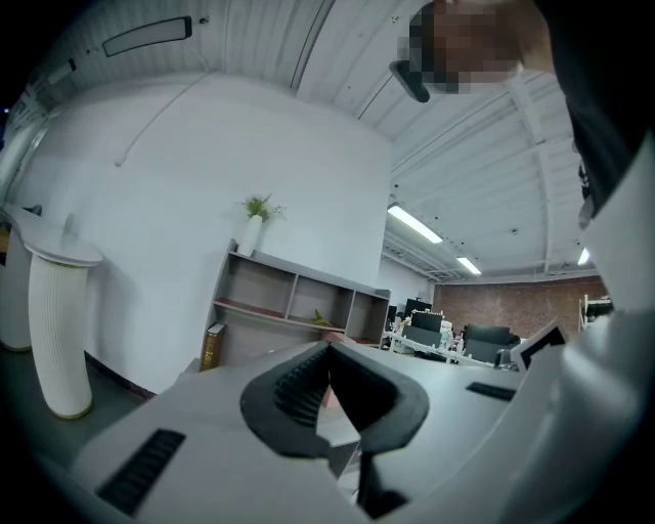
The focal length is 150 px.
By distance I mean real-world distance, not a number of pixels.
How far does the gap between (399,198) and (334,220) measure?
183.4 cm

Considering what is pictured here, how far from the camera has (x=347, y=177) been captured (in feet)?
3.285

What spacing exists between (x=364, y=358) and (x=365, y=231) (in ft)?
3.270

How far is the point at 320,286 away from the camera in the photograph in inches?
33.05

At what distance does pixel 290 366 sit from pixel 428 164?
87.01 inches

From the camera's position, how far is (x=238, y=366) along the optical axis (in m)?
0.068

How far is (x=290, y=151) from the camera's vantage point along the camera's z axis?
0.858 m

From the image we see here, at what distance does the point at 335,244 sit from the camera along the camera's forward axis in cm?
90.7

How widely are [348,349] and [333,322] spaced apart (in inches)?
31.05

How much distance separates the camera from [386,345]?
328.9 centimetres

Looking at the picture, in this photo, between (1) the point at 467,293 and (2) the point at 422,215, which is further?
(1) the point at 467,293

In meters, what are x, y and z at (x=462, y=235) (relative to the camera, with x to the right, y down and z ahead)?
(2.662, -0.570, 2.417)

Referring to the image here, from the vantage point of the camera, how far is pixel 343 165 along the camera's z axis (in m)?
1.002

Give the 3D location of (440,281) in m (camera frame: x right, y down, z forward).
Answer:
(3.880, 0.578, 4.511)

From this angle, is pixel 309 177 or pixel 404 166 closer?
pixel 309 177

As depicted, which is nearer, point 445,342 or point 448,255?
point 445,342

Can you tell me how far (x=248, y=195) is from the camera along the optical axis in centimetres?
74.2

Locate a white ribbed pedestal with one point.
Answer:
[51,333]
